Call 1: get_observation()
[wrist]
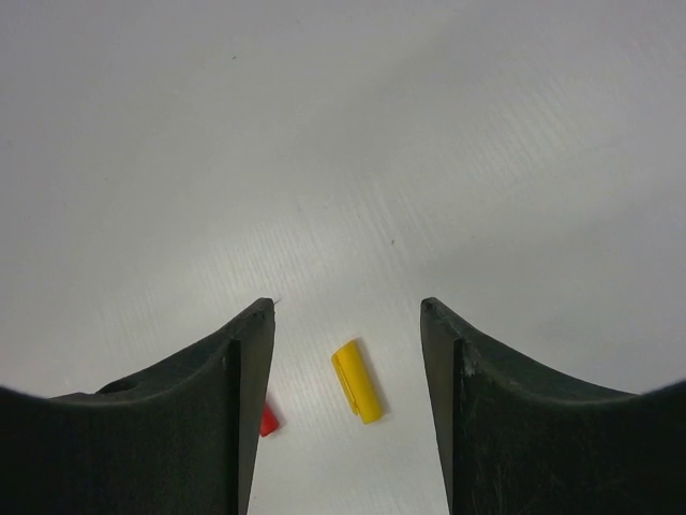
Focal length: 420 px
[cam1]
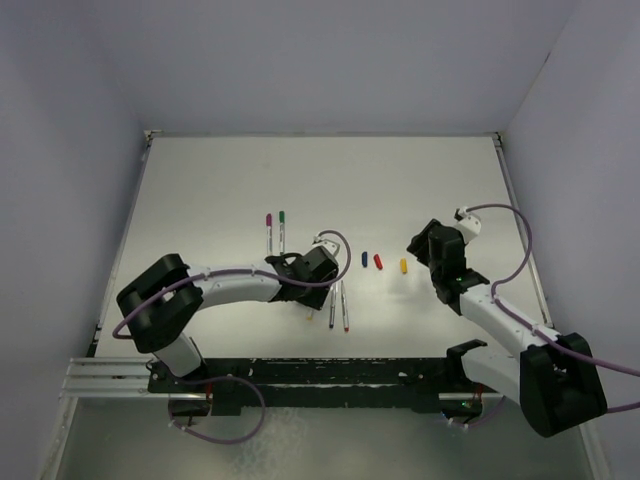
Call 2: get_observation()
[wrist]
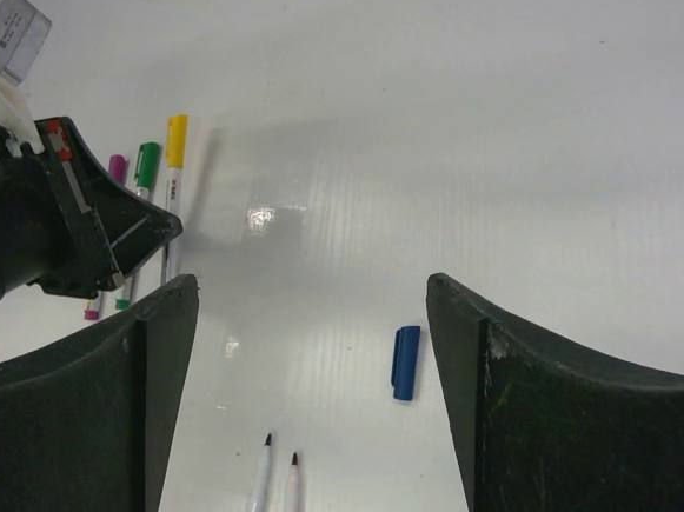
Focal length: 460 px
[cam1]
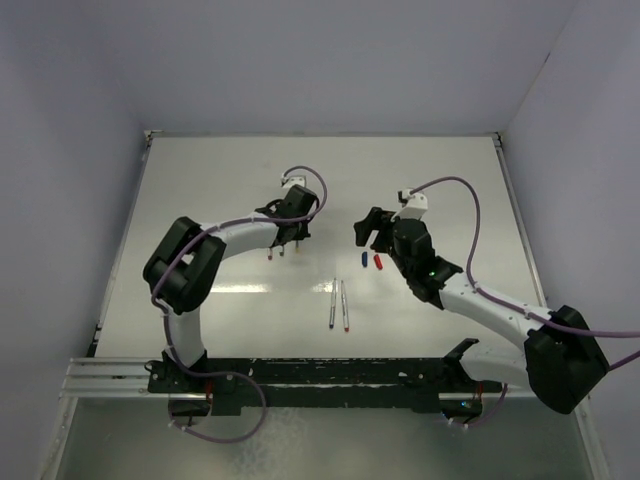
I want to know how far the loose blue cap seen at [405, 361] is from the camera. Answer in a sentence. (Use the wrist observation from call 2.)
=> It's about 25.8 cm away.
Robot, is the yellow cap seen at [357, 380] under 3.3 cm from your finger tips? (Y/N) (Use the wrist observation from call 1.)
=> N.
